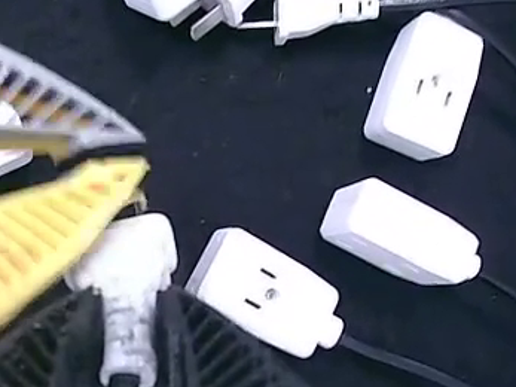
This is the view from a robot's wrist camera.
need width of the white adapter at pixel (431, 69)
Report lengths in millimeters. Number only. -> 33
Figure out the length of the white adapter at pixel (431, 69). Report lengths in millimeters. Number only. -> 52
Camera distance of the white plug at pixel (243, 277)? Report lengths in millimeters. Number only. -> 232
